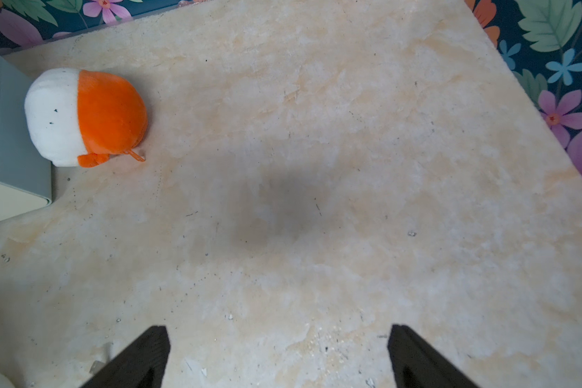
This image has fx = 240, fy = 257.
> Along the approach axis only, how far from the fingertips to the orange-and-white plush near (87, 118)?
Around 6.1 inches.
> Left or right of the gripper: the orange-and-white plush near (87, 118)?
Left.
